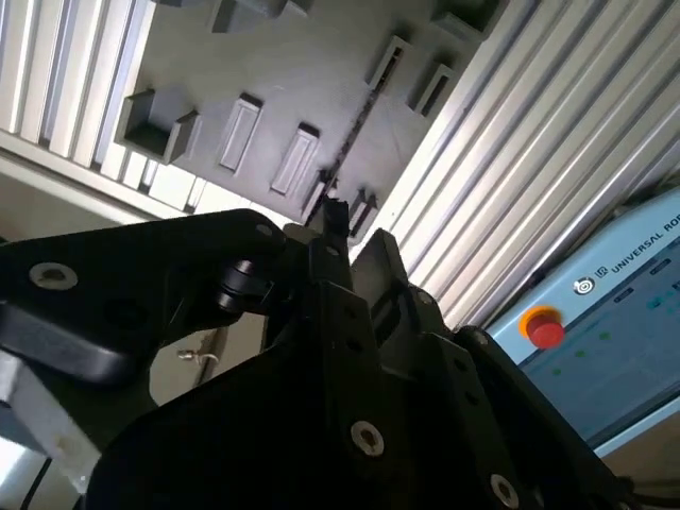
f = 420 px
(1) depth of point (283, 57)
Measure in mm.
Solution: 293 millimeters
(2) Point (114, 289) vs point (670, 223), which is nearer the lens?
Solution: Point (114, 289)
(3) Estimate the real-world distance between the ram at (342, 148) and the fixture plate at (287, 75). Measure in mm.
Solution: 65 millimeters
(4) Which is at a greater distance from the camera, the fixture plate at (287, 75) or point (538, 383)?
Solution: Point (538, 383)
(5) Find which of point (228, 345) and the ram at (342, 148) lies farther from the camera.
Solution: Point (228, 345)
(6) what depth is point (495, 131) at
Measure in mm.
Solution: 325 millimeters
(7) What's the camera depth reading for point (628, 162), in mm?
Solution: 336 millimeters
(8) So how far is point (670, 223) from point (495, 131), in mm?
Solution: 157 millimeters
